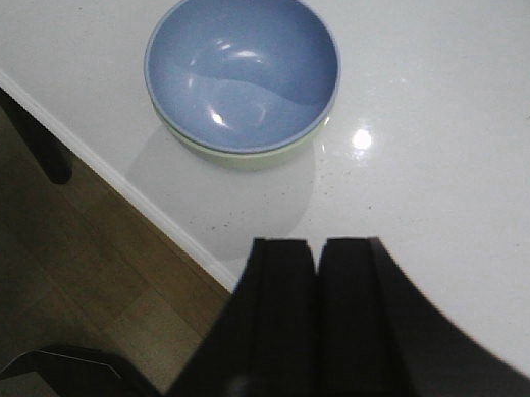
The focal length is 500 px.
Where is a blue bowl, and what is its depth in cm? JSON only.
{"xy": [242, 66], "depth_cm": 40.7}
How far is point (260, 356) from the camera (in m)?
0.08
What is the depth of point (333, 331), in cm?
8.5
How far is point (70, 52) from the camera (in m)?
0.43
